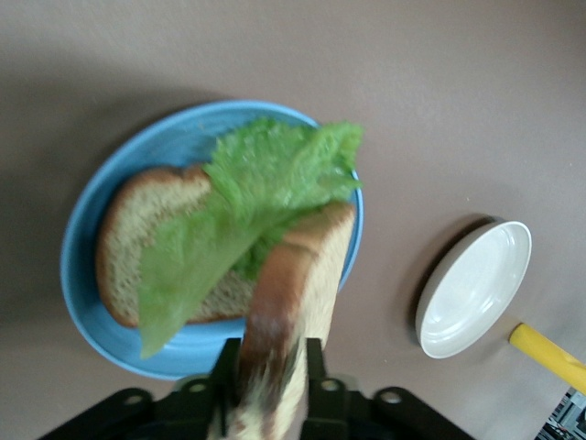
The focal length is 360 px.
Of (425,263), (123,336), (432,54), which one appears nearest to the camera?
(123,336)

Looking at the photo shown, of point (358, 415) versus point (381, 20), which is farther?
point (381, 20)

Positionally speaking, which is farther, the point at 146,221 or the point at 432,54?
the point at 432,54

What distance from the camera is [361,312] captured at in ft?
1.241

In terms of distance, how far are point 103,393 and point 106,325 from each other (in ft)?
0.257

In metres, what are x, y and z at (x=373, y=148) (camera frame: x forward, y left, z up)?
(0.289, -0.063, 0.061)

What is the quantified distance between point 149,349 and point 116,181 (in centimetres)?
9.0

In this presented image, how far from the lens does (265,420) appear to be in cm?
14.4

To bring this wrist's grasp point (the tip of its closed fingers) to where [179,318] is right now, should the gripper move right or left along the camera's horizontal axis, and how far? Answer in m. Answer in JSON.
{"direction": "left", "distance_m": 0.049}

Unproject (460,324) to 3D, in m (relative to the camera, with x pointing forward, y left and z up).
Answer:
(0.502, -0.234, -0.144)

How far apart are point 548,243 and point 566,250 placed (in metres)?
0.091

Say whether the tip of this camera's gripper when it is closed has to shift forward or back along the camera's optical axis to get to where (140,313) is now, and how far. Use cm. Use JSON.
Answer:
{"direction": "forward", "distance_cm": 1.9}

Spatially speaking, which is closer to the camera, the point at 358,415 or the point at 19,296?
the point at 358,415

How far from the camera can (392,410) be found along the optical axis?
102 millimetres

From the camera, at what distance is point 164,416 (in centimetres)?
10.6

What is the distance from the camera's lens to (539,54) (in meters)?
0.347

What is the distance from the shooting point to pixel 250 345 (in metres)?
0.135

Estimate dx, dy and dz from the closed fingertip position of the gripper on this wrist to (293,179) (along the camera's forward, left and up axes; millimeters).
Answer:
(46, -9, 89)

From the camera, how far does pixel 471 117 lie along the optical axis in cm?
33.5

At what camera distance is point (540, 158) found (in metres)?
0.434

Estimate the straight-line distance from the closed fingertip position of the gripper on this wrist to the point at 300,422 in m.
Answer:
0.299

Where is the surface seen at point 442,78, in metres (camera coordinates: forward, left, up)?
(0.295, -0.123, 0.122)

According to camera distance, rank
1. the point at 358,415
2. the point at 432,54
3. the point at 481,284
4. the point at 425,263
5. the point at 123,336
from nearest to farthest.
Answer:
the point at 358,415 < the point at 123,336 < the point at 432,54 < the point at 425,263 < the point at 481,284

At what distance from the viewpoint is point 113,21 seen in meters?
0.171

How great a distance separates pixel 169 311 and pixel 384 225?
0.719ft

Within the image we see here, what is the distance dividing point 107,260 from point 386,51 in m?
0.233

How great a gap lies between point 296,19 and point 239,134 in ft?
0.257
